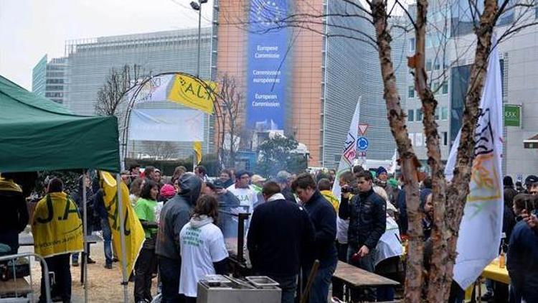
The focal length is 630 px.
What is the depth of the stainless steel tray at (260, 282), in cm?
541.8
